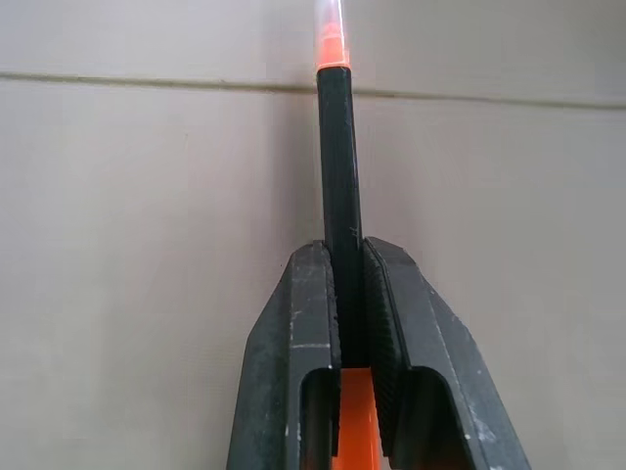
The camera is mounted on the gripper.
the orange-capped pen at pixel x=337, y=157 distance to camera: 10.1 centimeters.
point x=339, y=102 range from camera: 10.7 centimeters.
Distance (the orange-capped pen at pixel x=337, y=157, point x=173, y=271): 5.3 centimeters.
